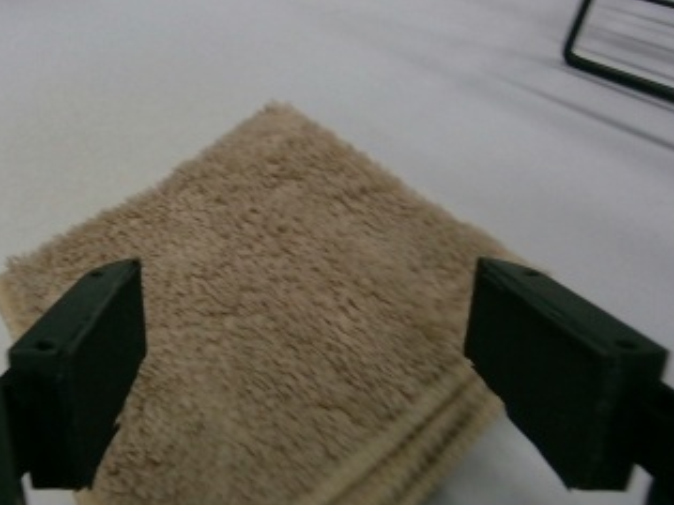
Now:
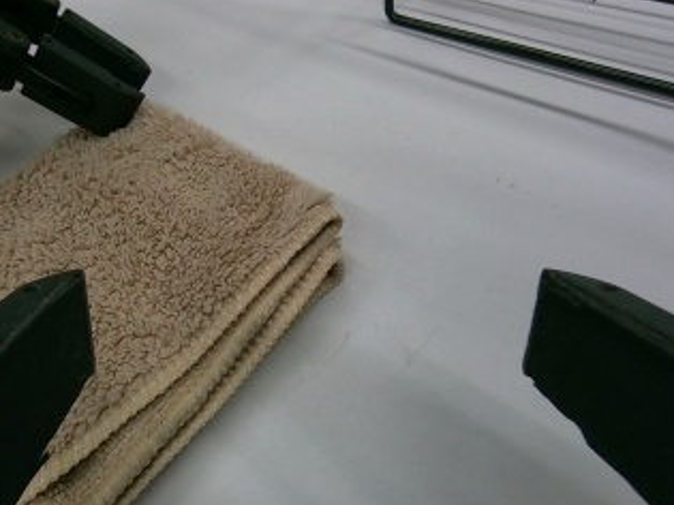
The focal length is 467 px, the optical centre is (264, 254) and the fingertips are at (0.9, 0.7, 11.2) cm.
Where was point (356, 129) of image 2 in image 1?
[535, 184]
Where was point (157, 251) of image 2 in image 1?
[337, 307]
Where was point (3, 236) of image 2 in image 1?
[155, 263]
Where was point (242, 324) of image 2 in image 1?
[448, 413]
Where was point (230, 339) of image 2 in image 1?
[433, 428]
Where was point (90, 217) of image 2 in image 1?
[254, 254]
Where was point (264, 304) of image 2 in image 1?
[472, 395]
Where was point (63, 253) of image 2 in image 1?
[228, 294]
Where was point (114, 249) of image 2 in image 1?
[285, 296]
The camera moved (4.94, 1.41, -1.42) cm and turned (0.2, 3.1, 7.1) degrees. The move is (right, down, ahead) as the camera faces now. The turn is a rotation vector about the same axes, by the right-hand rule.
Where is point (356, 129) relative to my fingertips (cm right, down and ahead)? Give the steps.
Match in image 1: (535, 184)
Lens distortion: small
With the camera's turn undone = (535, 184) rotated by (-0.2, -3.1, -7.1) degrees = (492, 157)
Shift in x = 492 - 356 = 136 px
Pixels from centre = 492 - 264 = 228 px
Depth = (focal length × move right - pixels from centre × move ahead) / shift = (467 × 4.94 - 228 × (-1.42)) / 136 = (2306.98 - (-323.76)) / 136 = 2630.74 / 136 = 19.3 cm
Right of the camera = (x - centre x) × depth / focal length = (356 - 264) × 19.3 / 467 = 3.8 cm
Down from the camera = (y - centre y) × depth / focal length = (129 - 254) × 19.3 / 467 = -5.2 cm
Offset = (right, down, depth) - fingertips = (3.8, -5.2, 19.3) - (0.9, 0.7, 11.2) = (2.9, -5.9, 8.1) cm
Would the fingertips close on that exact spot? no
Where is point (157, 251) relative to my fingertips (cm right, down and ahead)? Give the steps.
Match in image 1: (337, 307)
Lens distortion: small
With the camera's turn undone = (337, 307) rotated by (-0.2, -3.1, -7.1) degrees = (317, 300)
Shift in x = 317 - 157 = 160 px
Pixels from centre = 317 - 264 = 53 px
Depth = (focal length × move right - pixels from centre × move ahead) / shift = (467 × 4.94 - 53 × (-1.42)) / 160 = (2306.98 - (-75.26)) / 160 = 2382.24 / 160 = 14.9 cm
Right of the camera = (x - centre x) × depth / focal length = (157 - 264) × 14.9 / 467 = -3.4 cm
Down from the camera = (y - centre y) × depth / focal length = (251 - 254) × 14.9 / 467 = -0.1 cm
Offset = (right, down, depth) - fingertips = (-3.4, -0.1, 14.9) - (0.9, 0.7, 11.2) = (-4.3, -0.8, 3.7) cm
Would the fingertips close on that exact spot? no
